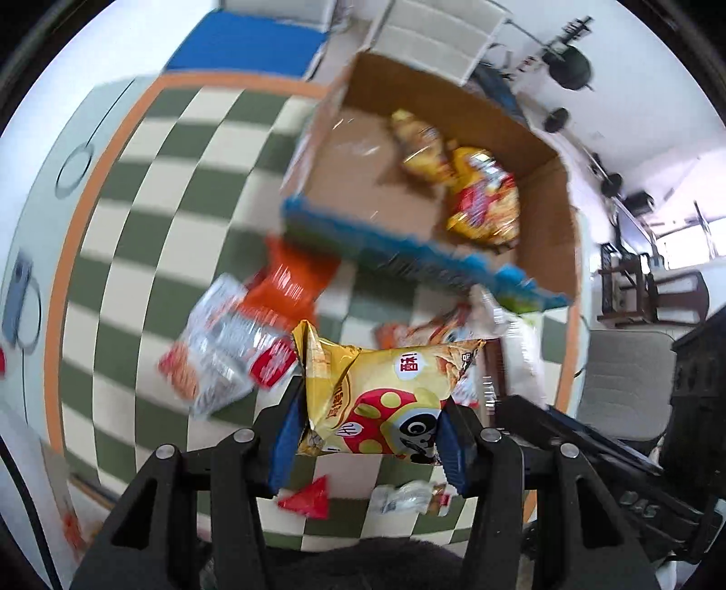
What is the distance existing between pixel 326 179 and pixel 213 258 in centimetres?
16.6

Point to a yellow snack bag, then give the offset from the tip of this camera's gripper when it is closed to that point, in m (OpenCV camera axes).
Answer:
(386, 400), offset (0.008, -0.003, -0.035)

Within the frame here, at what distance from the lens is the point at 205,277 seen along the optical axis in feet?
0.935

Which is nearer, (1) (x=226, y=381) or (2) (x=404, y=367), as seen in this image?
(2) (x=404, y=367)

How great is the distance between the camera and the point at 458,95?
0.262 m

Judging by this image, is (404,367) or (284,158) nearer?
(404,367)

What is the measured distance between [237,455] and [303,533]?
0.348m

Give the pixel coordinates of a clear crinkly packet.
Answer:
(223, 350)

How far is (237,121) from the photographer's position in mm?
301

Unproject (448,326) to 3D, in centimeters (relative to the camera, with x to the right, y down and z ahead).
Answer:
(10.8, 2.1, 34.3)

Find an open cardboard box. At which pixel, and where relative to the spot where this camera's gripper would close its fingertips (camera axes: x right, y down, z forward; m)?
(363,191), offset (0.000, -0.183, 0.197)

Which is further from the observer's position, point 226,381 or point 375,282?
point 375,282

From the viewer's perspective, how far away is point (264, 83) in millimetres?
313

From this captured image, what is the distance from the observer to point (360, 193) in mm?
327

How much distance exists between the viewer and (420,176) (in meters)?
0.328

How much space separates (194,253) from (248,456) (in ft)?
0.962

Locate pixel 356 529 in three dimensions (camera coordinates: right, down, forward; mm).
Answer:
(-10, 309, 303)

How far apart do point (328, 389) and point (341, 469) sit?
271 mm

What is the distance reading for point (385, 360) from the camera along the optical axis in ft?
0.341

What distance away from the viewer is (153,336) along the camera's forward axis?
26.3cm

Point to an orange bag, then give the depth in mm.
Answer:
(286, 291), 291 mm
